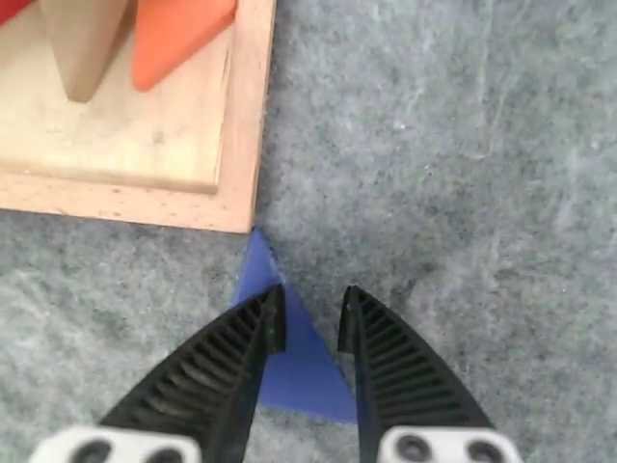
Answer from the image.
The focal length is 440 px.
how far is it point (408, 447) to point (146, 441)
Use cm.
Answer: 4.3
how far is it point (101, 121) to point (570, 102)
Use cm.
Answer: 14.4
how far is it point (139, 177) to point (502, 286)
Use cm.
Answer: 11.7
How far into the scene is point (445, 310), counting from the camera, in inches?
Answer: 5.5
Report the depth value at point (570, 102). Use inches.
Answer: 5.5
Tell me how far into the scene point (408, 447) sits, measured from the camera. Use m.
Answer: 0.074
